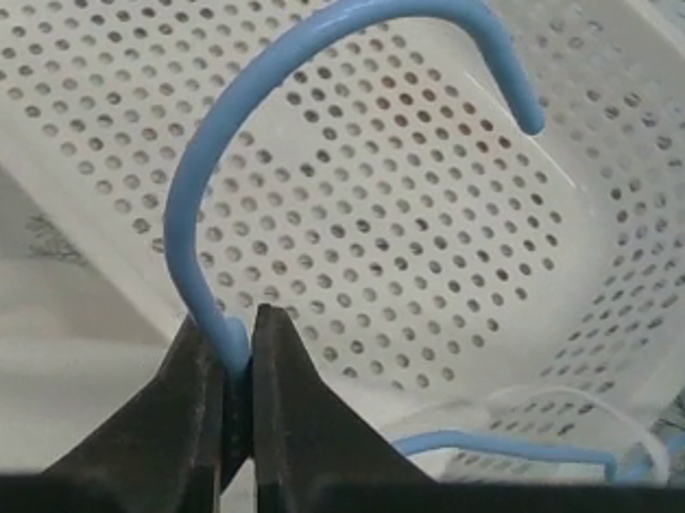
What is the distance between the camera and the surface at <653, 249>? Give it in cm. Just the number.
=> 38.4
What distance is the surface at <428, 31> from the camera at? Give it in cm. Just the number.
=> 42.9
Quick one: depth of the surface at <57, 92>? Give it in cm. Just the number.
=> 37.1
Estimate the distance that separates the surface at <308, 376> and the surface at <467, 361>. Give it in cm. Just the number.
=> 28.3
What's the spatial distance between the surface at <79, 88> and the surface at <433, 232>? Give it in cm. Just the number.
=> 17.3
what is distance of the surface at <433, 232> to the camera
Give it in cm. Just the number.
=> 39.8
